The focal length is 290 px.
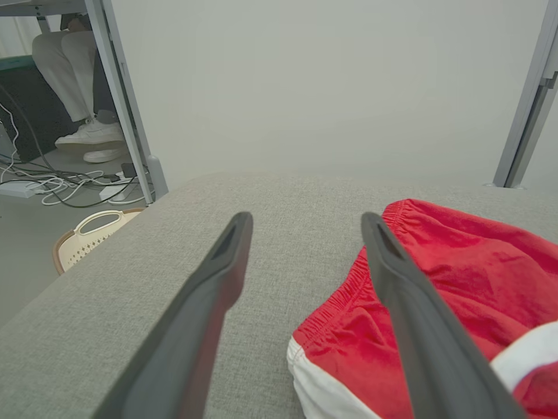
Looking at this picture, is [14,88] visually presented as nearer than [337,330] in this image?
No

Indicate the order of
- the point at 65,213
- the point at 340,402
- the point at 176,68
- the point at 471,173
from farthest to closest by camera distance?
the point at 65,213 > the point at 176,68 > the point at 471,173 > the point at 340,402

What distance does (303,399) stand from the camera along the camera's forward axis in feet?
0.561

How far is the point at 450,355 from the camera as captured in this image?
2.17 inches

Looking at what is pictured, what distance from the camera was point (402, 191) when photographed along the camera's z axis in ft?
1.306

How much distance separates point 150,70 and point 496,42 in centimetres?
85.2

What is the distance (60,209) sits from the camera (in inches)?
53.16

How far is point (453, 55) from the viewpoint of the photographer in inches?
21.84

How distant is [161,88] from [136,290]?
0.721 m

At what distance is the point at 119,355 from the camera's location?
0.744ft

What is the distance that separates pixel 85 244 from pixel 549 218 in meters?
1.013

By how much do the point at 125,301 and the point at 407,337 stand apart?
10.65 inches

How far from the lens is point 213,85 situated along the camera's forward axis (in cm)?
77.9

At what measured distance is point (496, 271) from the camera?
0.683 ft

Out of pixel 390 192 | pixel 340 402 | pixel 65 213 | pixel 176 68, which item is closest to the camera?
pixel 340 402

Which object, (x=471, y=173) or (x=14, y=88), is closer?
(x=471, y=173)

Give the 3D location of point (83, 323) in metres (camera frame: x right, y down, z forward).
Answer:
(-0.163, 0.095, 0.259)

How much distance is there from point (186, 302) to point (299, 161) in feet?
2.503

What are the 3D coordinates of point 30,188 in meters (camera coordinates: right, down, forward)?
(-1.189, -0.103, 1.482)

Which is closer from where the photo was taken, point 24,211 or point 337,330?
point 337,330

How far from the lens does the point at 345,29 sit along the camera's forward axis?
23.74 inches

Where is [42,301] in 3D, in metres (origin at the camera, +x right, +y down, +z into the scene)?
(-0.227, 0.088, 0.298)

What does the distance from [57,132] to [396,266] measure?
2.036 m
